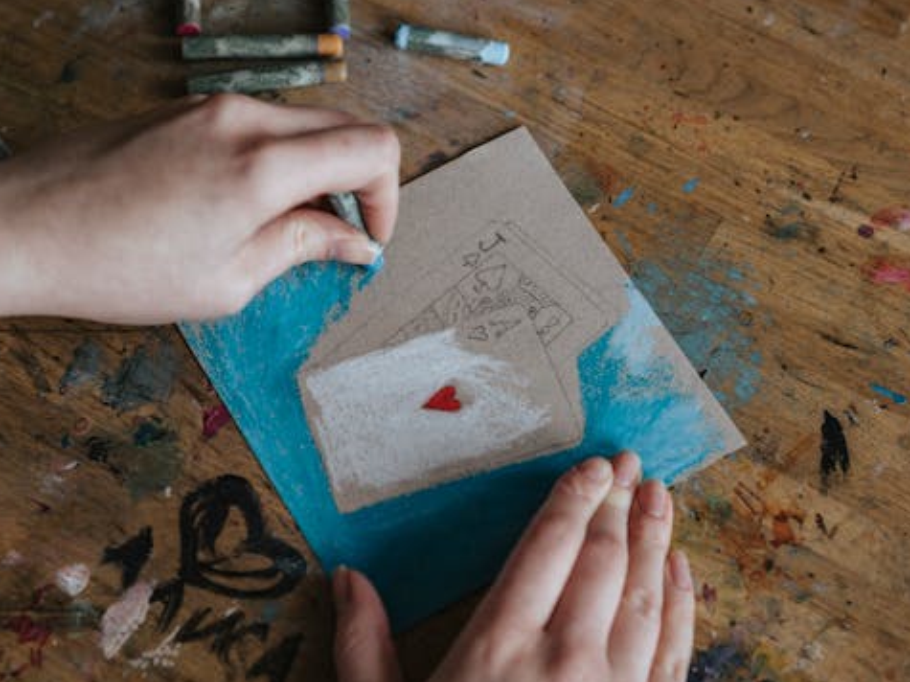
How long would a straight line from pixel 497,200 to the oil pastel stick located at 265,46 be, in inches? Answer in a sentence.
My estimate is 4.6 inches.
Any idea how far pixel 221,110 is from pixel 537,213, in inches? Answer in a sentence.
My estimate is 5.5 inches.
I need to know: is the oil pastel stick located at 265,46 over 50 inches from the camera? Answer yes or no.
No.
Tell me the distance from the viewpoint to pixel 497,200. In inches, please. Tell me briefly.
About 21.1 inches.
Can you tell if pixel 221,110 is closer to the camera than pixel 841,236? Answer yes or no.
Yes.
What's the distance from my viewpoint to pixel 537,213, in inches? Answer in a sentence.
It's about 21.0 inches away.
